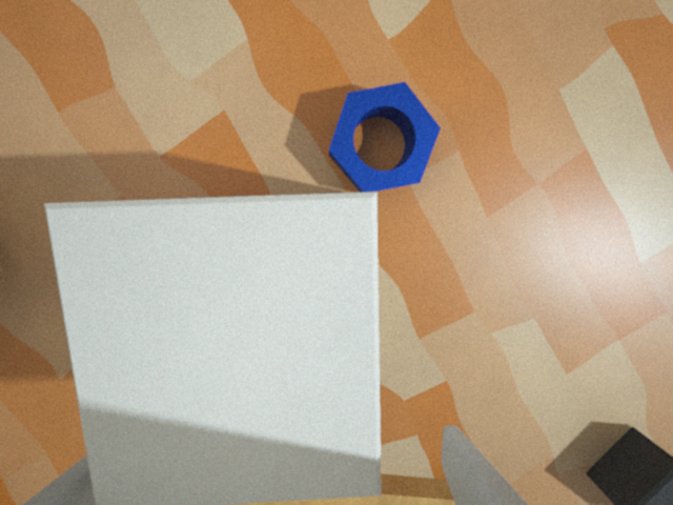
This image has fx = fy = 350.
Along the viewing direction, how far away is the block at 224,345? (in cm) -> ~6.7 cm
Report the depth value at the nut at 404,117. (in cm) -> ~11.7 cm
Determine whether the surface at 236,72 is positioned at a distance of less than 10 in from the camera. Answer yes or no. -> Yes
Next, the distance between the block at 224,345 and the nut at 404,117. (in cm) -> ~9.1 cm
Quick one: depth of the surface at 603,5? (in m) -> ~0.126 m
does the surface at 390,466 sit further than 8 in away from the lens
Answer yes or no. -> No
